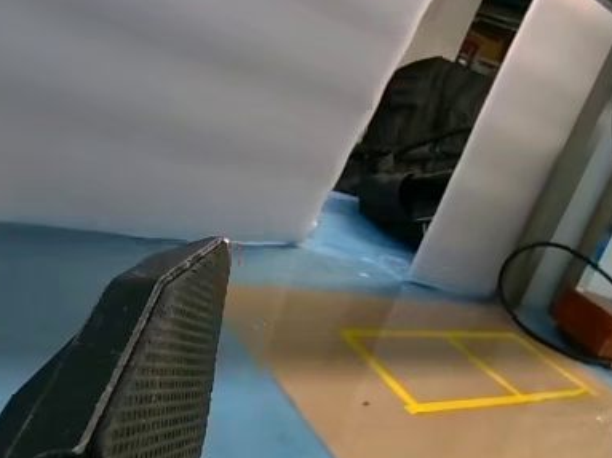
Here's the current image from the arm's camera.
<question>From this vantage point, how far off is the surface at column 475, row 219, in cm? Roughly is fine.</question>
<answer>81 centimeters</answer>
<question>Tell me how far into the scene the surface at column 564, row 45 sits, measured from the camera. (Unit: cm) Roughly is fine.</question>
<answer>74 centimeters</answer>
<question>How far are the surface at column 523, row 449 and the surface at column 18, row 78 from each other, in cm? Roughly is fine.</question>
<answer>50 centimeters</answer>
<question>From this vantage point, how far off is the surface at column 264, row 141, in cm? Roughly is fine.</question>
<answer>65 centimeters</answer>
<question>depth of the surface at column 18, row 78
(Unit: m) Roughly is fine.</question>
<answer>0.49 meters</answer>
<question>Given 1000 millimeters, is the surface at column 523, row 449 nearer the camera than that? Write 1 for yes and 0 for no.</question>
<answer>1</answer>
